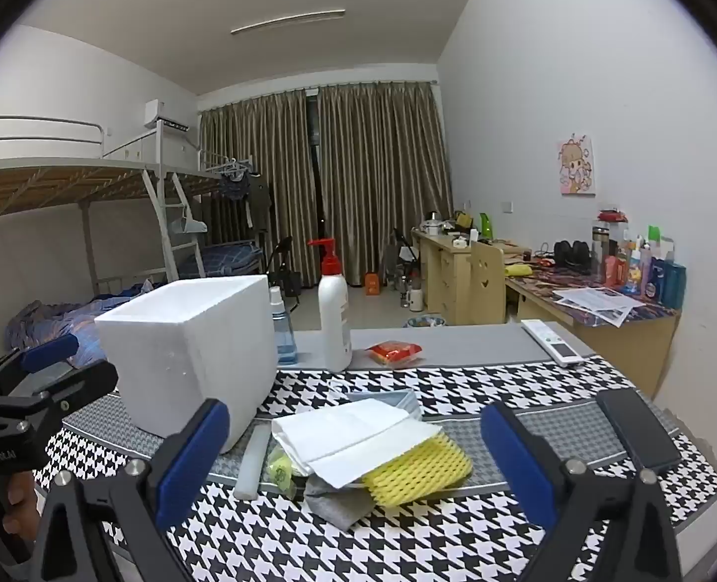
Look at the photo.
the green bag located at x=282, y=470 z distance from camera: 22.0 cm
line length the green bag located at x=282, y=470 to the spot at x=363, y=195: 374.1 cm
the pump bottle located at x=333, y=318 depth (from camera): 42.0 cm
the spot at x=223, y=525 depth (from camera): 18.5 cm
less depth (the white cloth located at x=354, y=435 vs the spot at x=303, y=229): the white cloth located at x=354, y=435
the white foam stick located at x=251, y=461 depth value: 25.3 cm
